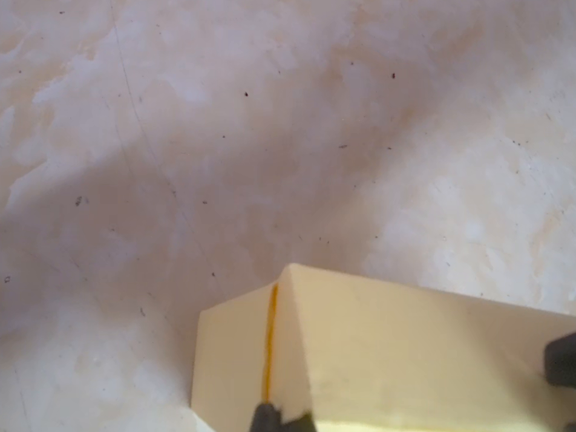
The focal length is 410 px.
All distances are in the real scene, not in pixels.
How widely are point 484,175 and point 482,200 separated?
0.018 meters

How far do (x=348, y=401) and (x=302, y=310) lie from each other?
0.067 ft

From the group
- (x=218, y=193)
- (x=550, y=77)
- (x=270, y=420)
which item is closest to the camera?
(x=270, y=420)

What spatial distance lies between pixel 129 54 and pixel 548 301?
30.5 cm

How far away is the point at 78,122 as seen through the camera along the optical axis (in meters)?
0.196

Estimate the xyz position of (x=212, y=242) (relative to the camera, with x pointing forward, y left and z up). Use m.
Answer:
(0.208, 0.038, -0.012)

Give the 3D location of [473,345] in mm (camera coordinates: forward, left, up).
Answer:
(114, -50, -33)

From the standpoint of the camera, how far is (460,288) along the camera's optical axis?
0.261 m

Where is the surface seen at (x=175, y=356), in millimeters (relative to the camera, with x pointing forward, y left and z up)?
(191, 52, -60)

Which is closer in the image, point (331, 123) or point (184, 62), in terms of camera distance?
point (184, 62)

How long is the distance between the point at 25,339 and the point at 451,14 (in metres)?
0.340

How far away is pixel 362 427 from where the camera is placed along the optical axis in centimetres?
8.5

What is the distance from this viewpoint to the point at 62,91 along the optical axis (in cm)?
19.6

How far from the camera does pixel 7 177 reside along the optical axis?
0.589 feet

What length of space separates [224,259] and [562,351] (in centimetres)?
14.5

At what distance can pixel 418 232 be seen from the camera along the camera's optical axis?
0.847 feet

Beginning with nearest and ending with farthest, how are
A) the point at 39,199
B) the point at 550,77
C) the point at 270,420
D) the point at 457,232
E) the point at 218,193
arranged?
1. the point at 270,420
2. the point at 39,199
3. the point at 218,193
4. the point at 457,232
5. the point at 550,77

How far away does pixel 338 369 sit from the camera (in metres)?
0.090

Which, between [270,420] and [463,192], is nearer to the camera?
[270,420]

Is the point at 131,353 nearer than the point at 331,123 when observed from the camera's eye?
Yes

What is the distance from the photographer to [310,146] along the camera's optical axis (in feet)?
0.794

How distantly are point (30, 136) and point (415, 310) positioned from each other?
7.11 inches

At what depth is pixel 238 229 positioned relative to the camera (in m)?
0.215
